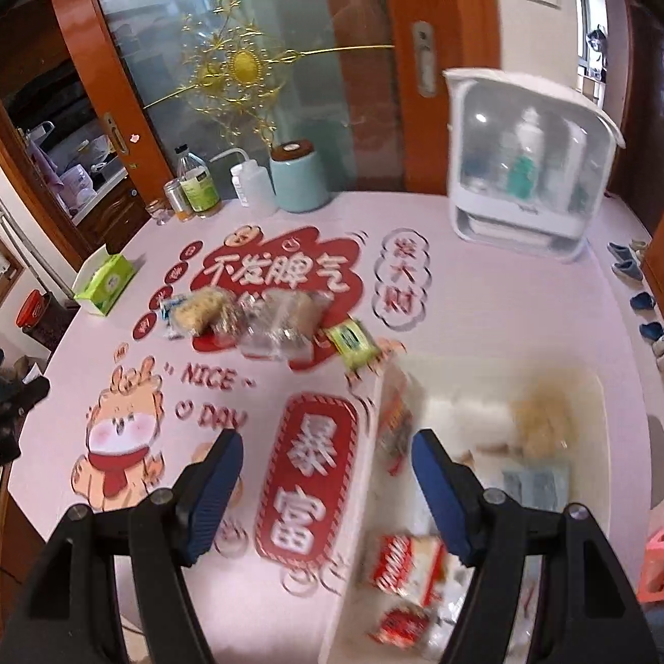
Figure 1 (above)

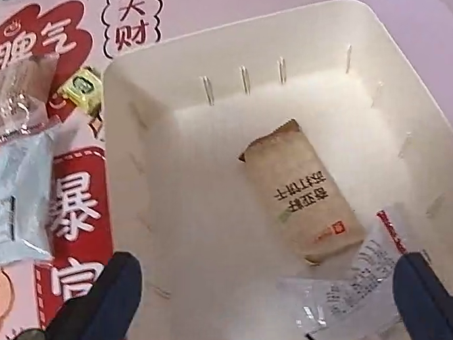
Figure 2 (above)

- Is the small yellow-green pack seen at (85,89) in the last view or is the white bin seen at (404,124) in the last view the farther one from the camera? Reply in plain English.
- The small yellow-green pack is further away.
